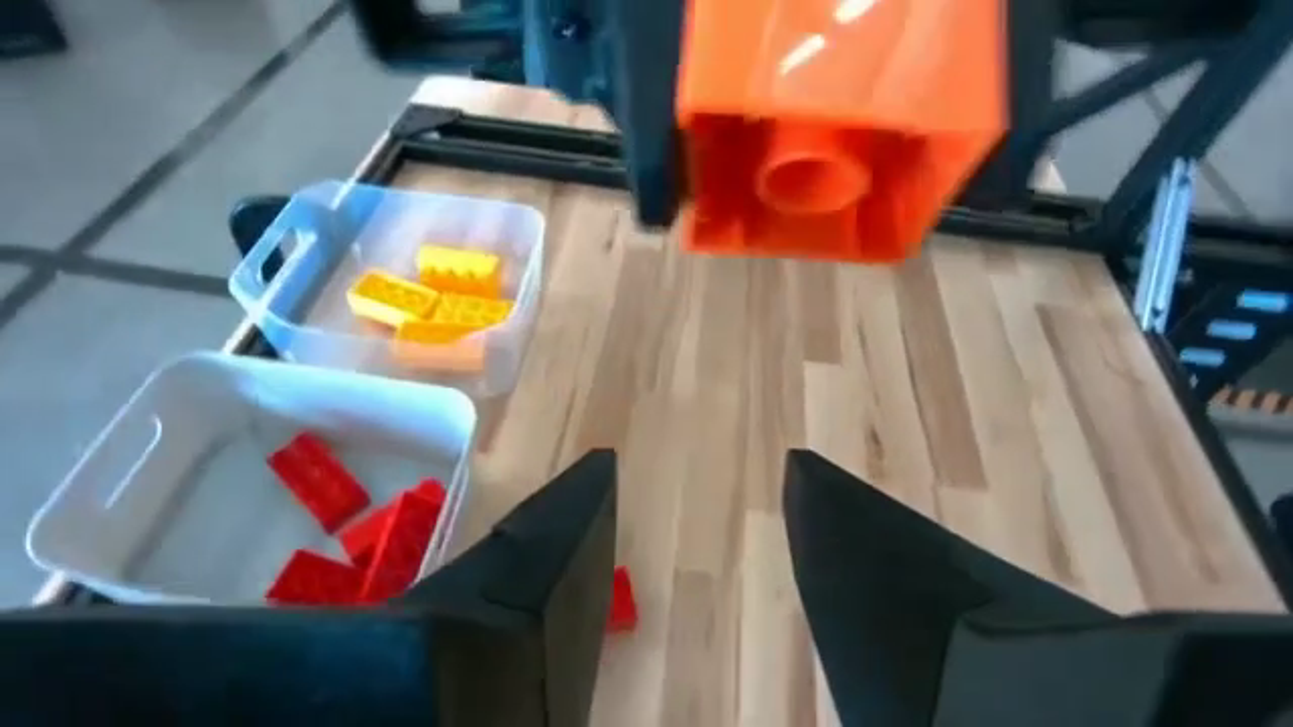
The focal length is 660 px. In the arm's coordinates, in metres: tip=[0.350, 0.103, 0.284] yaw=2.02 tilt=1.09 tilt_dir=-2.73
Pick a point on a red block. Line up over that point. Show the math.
Red block: pixel (308, 465)
Spot straight below the gripper: below the picture
Gap right in the picture: about -0.211 m
Gap up in the picture: about 0.170 m
Picture right, in the arm's axes = (cos(yaw), sin(yaw)) = (cos(2.02), sin(2.02)) = (-0.434, 0.901)
Picture up, in the arm's axes = (-sin(yaw), cos(yaw)) = (-0.901, -0.434)
Move = gap right * picture right + gap up * picture up = -0.211 * (-0.434, 0.901) + 0.170 * (-0.901, -0.434) = (-0.062, -0.264) m
New position = tip + move = (0.350, 0.103) + (-0.062, -0.264) = (0.288, -0.161) m
Distance to move = sqrt((-0.062)^2 + (-0.264)^2) = 0.271 m
Already lined up (within 0.02 m)? 0.271 >= 0.02, so no
